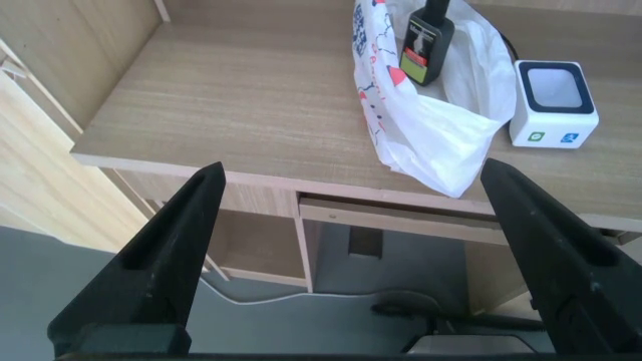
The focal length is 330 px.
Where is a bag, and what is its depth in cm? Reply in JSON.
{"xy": [422, 99], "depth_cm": 34.3}
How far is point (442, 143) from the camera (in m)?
0.355
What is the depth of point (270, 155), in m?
0.453
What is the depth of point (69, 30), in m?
0.459
